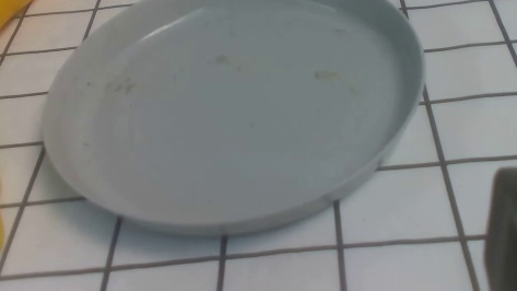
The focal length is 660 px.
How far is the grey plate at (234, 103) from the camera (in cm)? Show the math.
True size ≈ 19.7 cm
Edges: (45, 141), (423, 65)
Size in the image = √((423 − 45)² + (141 − 65)²) = 386 px
Distance = focal length × true size ÷ size in the image = 660 × 19.7 ÷ 386 = 33.7 cm
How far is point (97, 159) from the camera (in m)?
0.343
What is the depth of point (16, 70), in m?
0.423
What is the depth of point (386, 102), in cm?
34.7
